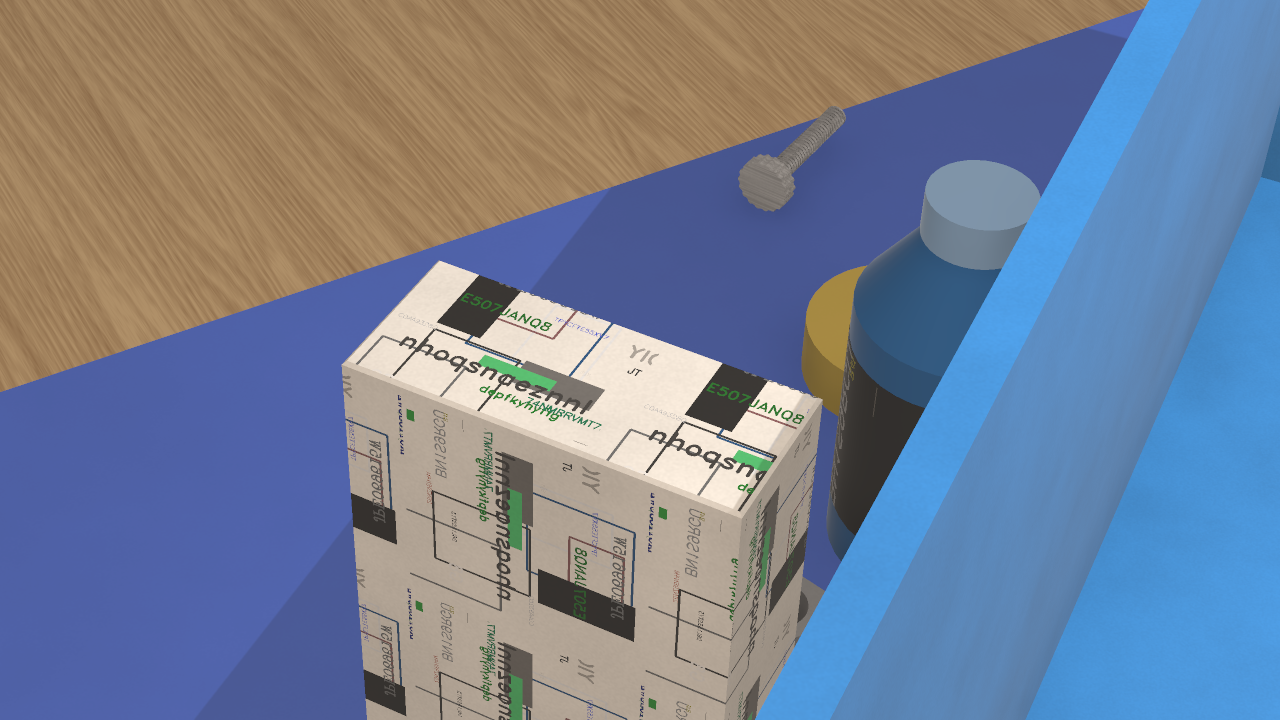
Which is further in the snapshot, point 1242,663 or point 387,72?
point 387,72

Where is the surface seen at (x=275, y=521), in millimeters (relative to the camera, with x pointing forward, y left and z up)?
(682, 107, -47)

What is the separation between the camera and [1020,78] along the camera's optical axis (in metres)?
0.864

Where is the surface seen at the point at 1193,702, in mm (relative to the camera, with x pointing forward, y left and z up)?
(638, -152, -94)

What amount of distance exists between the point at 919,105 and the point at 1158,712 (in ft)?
0.947

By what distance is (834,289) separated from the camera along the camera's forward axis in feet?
2.426

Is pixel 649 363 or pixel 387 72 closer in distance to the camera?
pixel 649 363

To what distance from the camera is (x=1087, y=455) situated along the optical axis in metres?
0.571

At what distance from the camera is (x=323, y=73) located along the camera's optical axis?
228.3cm

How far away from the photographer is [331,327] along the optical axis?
29.40 inches

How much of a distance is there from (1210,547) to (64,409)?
0.348m

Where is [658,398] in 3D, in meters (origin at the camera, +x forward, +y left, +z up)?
(0.458, -0.004, -0.008)

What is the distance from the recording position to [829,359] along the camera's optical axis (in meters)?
0.714

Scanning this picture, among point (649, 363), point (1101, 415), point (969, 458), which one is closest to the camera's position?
point (969, 458)

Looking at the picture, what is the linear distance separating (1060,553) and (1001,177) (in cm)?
10.1

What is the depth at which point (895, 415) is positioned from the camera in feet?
2.049

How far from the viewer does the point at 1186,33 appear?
1.628 ft

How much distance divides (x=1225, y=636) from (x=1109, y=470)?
64 millimetres

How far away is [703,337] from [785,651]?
0.256 m

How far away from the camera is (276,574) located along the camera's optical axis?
2.185ft

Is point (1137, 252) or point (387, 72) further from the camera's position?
point (387, 72)

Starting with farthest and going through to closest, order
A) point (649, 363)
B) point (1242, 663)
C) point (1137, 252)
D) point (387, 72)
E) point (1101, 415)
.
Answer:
point (387, 72), point (1242, 663), point (1101, 415), point (1137, 252), point (649, 363)

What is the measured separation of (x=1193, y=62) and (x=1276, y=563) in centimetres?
20.8
